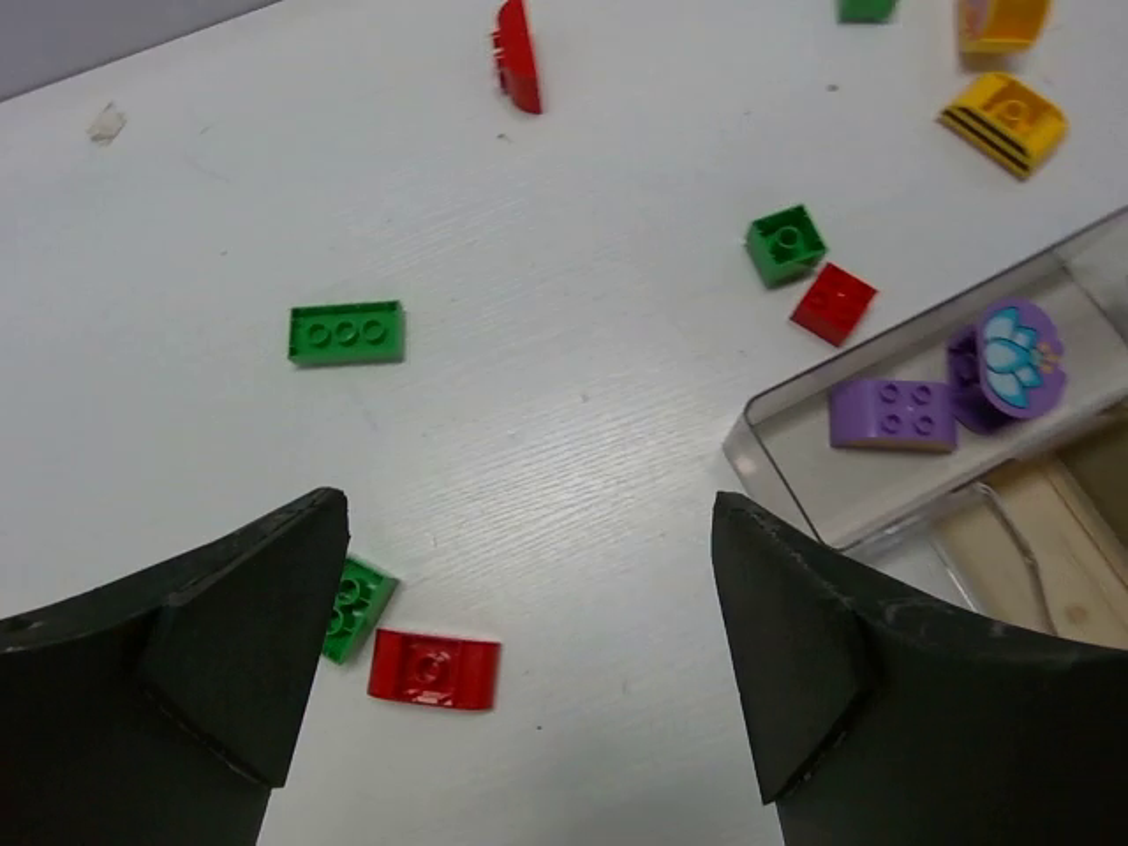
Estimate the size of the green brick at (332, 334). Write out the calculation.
Actual size ≈ 6.7 cm
Edges: (290, 337), (404, 330)
Size in the image = √((404 − 290)² + (337 − 330)²) = 114 px
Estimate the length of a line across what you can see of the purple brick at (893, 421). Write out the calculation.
Actual size ≈ 3.4 cm
Edges: (892, 447), (895, 380)
Size in the image = √((895 − 892)² + (447 − 380)²) = 67 px
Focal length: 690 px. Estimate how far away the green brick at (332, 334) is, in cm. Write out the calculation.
Depth = focal length × actual size ÷ size in the image = 690 × 6.7 ÷ 114 = 40.6 cm
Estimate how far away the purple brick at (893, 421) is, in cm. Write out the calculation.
Depth = focal length × actual size ÷ size in the image = 690 × 3.4 ÷ 67 = 35.0 cm
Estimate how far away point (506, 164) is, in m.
0.425
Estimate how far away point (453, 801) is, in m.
0.331
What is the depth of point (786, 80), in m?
0.429
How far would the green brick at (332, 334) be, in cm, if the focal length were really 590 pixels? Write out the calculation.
Depth = focal length × actual size ÷ size in the image = 590 × 6.7 ÷ 114 = 34.7 cm
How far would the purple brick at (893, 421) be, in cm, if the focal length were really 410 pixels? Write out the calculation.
Depth = focal length × actual size ÷ size in the image = 410 × 3.4 ÷ 67 = 20.8 cm
